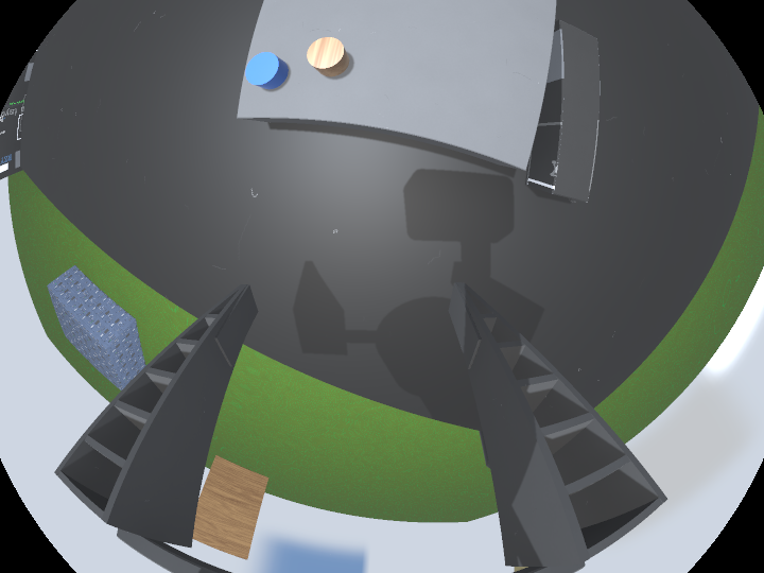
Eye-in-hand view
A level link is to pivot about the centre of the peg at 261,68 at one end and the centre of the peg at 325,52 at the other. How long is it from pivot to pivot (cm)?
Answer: 3.1
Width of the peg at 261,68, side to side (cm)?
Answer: 1.8
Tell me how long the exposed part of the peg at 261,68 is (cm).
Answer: 1.2
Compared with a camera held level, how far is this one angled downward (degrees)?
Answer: 60
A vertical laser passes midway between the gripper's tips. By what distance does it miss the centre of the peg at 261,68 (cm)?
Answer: 11.5
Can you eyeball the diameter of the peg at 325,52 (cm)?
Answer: 1.6
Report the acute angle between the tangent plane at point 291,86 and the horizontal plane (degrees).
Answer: 0
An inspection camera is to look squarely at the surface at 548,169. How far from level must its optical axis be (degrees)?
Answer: 0
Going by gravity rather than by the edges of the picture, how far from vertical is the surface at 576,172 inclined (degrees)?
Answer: 90
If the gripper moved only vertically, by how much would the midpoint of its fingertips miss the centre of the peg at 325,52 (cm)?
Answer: 10.9
